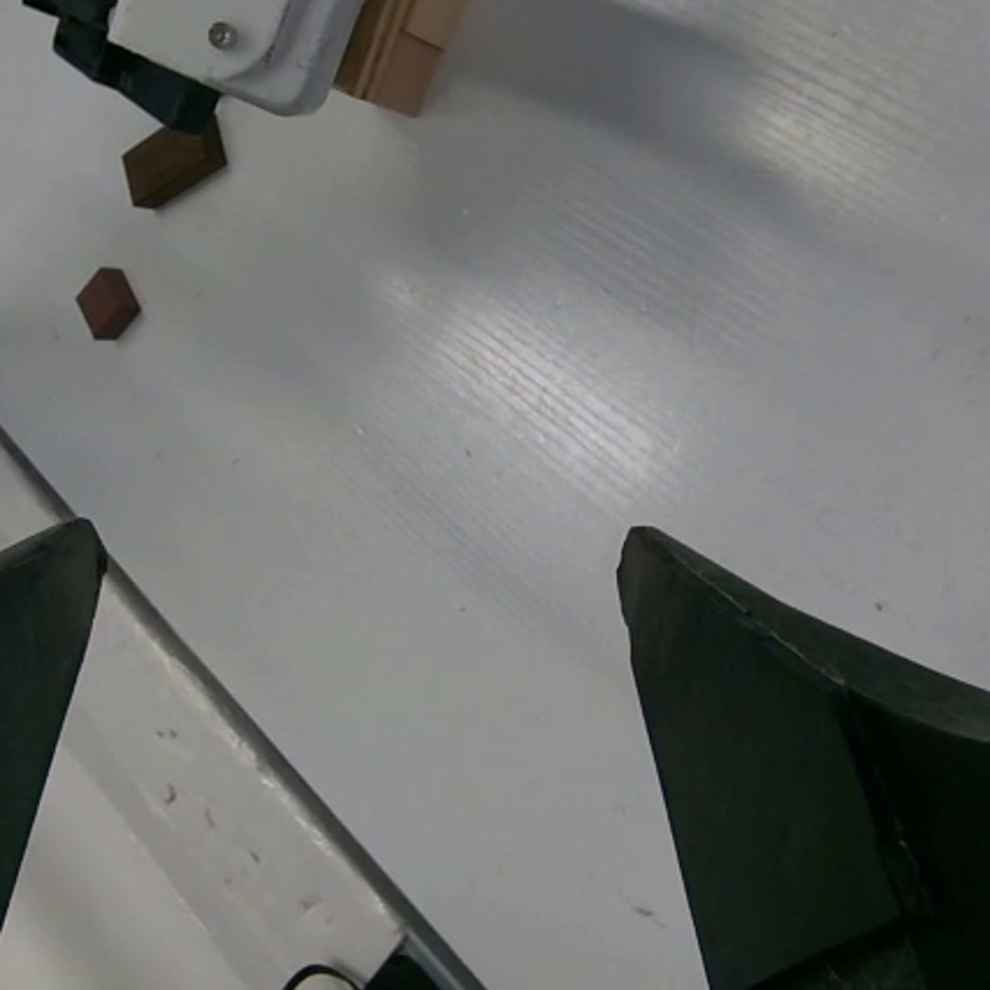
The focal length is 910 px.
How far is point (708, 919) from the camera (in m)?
0.107
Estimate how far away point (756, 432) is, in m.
0.318
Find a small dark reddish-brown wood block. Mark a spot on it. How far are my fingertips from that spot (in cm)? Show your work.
Where the fingertips would meet: pixel (356, 542), depth: about 14.9 cm
Small dark reddish-brown wood block: pixel (110, 307), depth: about 49.7 cm
Forward = object depth - fingertip depth = 49.7 - 14.9 = 34.8 cm
Right of the fingertips: about -14.8 cm
Down from the fingertips: about -8.5 cm
Straight-line distance = sqrt(forward^2 + right^2 + down^2) = sqrt(34.8^2 + (-14.8)^2 + (-8.5)^2) = 38.8 cm
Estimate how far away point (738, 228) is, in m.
0.317
